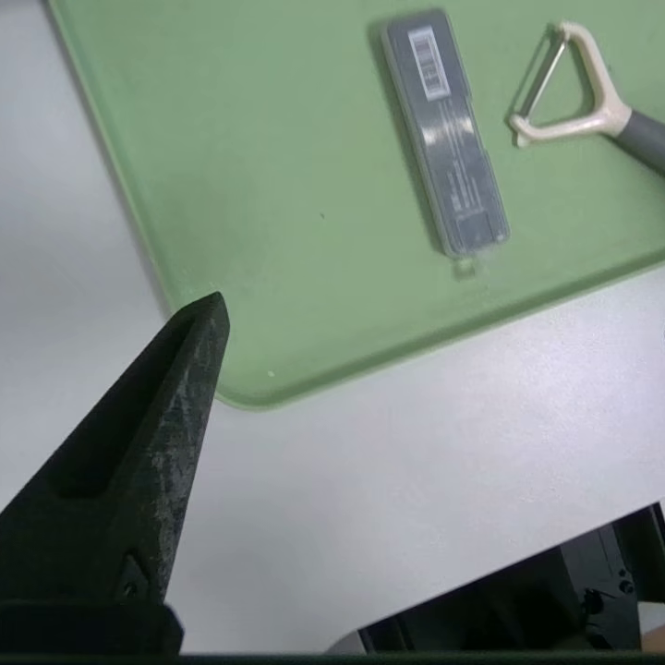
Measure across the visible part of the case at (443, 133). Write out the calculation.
Physical size ~ 3.6 cm
Endpoints: (410, 143), (476, 124)
Size in the image = sqrt((476 - 410)**2 + (143 - 124)**2) = 69 px
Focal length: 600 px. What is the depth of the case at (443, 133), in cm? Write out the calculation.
Distance = focal length * physical size / size in the image = 600 * 3.6 / 69 = 31.3 cm
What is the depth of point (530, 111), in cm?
32.7
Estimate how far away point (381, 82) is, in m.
0.314
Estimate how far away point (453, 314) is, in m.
0.333
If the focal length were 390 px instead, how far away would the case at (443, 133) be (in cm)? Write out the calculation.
Distance = focal length * physical size / size in the image = 390 * 3.6 / 69 = 20.3 cm
